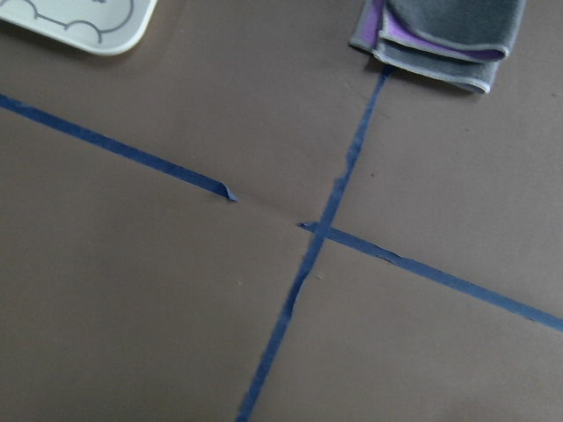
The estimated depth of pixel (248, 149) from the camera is 0.33 meters.
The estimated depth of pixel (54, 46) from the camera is 0.33 meters.
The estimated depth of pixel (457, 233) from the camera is 0.34 meters.
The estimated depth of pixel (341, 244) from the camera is 0.33 meters.
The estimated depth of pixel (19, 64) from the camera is 0.32 meters.
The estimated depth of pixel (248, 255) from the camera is 0.33 meters.
